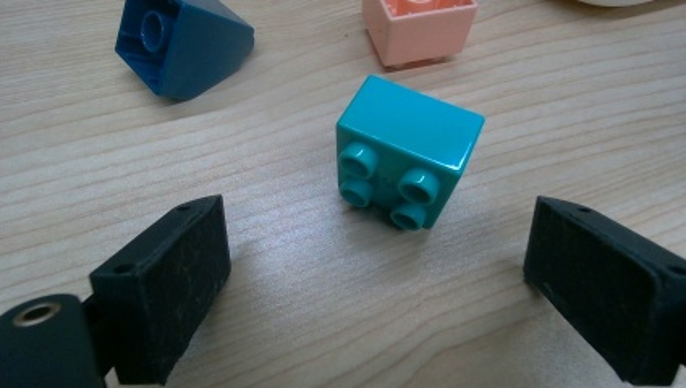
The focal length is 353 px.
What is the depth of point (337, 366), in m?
0.089
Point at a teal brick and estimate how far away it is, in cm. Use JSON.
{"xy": [408, 149], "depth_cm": 8.1}
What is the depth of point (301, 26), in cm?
14.9
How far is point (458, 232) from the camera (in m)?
0.106
